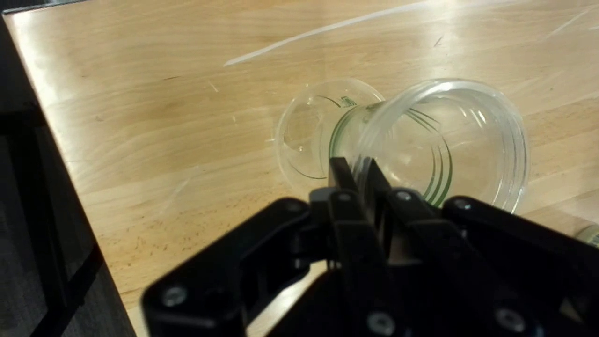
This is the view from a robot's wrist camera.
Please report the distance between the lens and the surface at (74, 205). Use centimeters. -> About 108.3 centimeters from the camera.
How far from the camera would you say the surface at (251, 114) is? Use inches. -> I'd say 13.4 inches.
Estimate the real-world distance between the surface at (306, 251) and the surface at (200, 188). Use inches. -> Just about 9.7 inches.
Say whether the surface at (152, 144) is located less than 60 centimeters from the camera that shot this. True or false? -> true
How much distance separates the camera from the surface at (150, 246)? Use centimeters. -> It's about 34.7 centimeters away.
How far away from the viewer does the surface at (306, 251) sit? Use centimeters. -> Maybe 12.3 centimeters.
